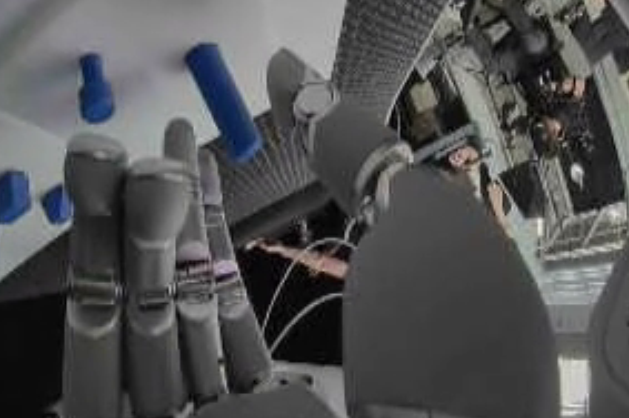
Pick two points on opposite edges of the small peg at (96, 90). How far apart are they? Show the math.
Actual size ≈ 2.2 cm
Edges: (96, 54), (96, 123)
Size in the image = 123 − 54 = 69 px
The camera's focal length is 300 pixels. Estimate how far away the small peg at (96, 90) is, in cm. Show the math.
Distance from the camera = focal length × actual size / size in the image = 300 × 2.2 / 69 = 9.6 cm
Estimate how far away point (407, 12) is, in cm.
18.9
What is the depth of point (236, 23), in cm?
12.6
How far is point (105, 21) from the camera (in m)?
0.087
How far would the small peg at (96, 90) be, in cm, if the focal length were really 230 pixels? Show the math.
Distance from the camera = focal length × actual size / size in the image = 230 × 2.2 / 69 = 7.3 cm
